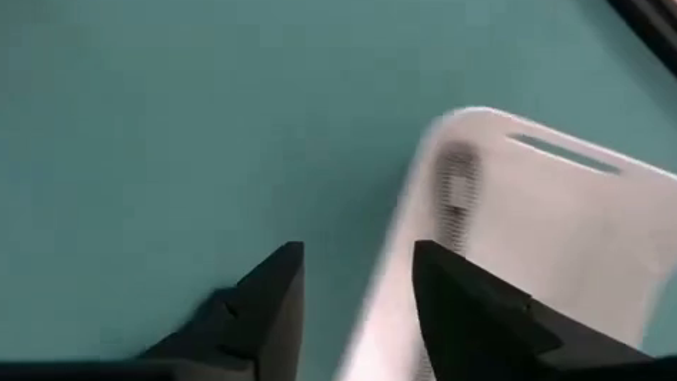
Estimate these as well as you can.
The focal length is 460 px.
At what distance from the camera does the spot at pixel [652, 261] appear, in millimetres? Roughly is fine. Format: JSON -> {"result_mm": 227}
how far away is the spot at pixel [334, 363] from the spot at pixel [652, 261]
Report lengths in millimetres. Roughly is fine. Format: JSON -> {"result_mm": 176}
So how far away from us is the spot at pixel [24, 104] in this picture, in millimetres? Roughly is fine. Format: JSON -> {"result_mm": 281}
If I'm looking through this camera, how far away is the spot at pixel [17, 122], in millimetres? Roughly is fine. Format: JSON -> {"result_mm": 281}
The spot at pixel [63, 151] to the spot at pixel [17, 122], how far, in millimetres? Roughly is fine. Format: JSON -> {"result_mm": 35}
What's the distance to the spot at pixel [63, 151] from the camera position, in millimetres? Roughly is fine. Format: JSON -> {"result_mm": 282}
How far would I have to move to get from the spot at pixel [24, 104] to the spot at pixel [160, 57] in a straight line, in millimetres? Roughly is fine. Format: JSON -> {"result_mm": 90}
